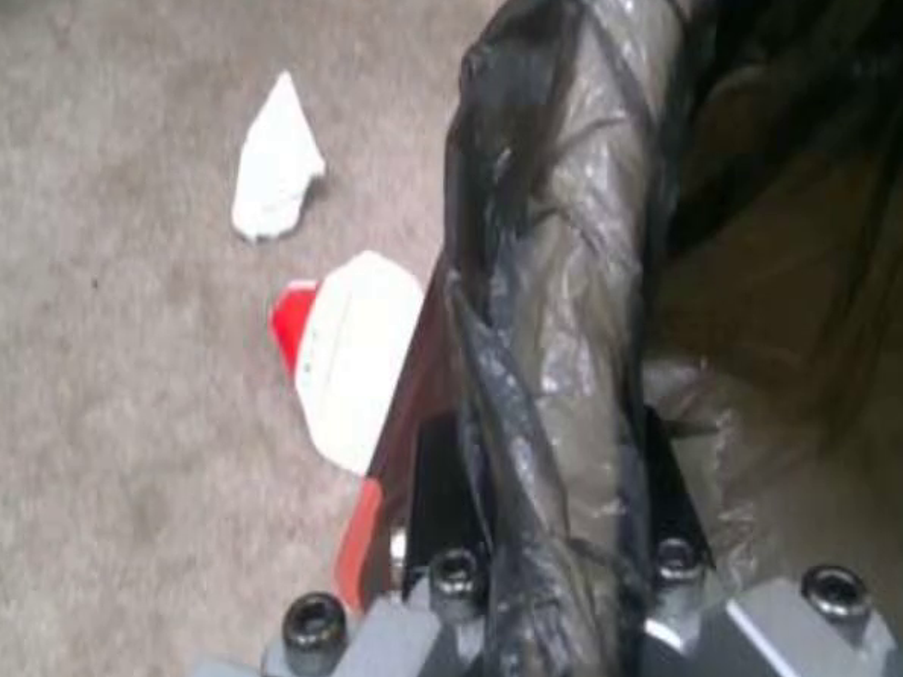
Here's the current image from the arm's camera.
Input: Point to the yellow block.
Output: yellow block not found
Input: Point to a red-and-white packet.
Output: column 348, row 346
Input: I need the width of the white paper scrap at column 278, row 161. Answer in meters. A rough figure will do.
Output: 0.06 m
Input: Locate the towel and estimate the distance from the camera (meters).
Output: no towel in view
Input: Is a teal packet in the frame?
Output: no
